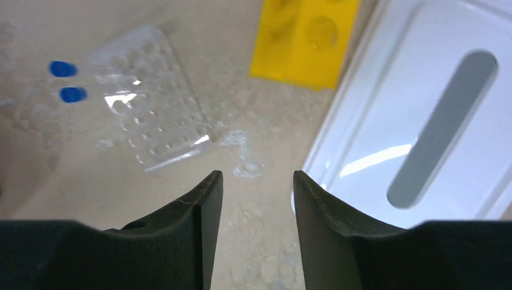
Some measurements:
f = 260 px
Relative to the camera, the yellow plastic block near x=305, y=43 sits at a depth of 18.2 cm.
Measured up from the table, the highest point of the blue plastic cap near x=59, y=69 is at 8.7 cm.
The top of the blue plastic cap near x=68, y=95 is 8.8 cm above the table.
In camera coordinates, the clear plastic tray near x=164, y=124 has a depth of 30.1 cm.
